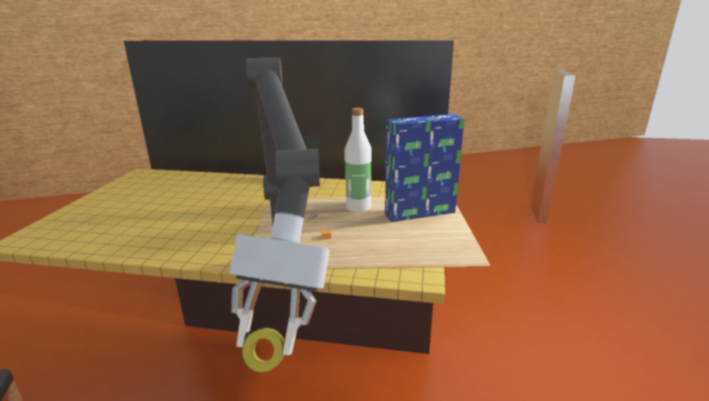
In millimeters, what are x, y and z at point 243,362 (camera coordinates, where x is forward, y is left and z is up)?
(1883, 490, -719)

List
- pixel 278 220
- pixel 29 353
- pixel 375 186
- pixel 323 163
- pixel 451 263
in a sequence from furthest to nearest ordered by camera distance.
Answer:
pixel 29 353
pixel 323 163
pixel 375 186
pixel 451 263
pixel 278 220

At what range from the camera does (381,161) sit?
1.590 metres

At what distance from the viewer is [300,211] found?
0.606 meters

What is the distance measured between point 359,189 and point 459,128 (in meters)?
0.331

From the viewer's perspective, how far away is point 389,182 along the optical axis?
118.7 cm

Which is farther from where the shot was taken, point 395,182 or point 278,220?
point 395,182

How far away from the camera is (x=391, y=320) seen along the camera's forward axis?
187.8 cm

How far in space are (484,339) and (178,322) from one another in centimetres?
150.1

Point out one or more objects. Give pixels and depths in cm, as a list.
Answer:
- box (422,166): 117.1 cm
- bottle (358,166): 122.3 cm

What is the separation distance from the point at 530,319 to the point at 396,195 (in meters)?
1.356

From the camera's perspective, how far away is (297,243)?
58.1cm

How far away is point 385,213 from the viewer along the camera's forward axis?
124.8cm

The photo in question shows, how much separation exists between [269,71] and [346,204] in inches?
23.27

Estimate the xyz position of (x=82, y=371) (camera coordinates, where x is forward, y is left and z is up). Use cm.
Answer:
(184.9, 118.1, -74.2)

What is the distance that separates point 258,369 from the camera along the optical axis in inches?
22.38

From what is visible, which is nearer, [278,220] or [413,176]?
[278,220]

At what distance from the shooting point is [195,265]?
102.3 centimetres
